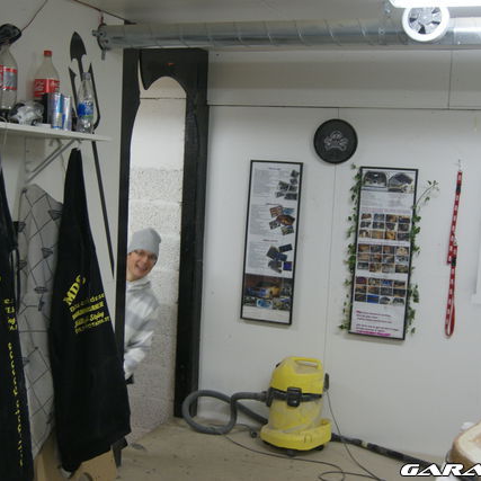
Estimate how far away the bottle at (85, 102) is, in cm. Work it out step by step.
Opposite edges: (85, 71), (87, 132)
Real size ≈ 23.7 cm
Size in the image = √((87 - 85)² + (132 - 71)²) = 61 px
Focal length ≈ 780 px
Depth = focal length × real size / size in the image = 780 × 23.7 / 61 = 303.0 cm
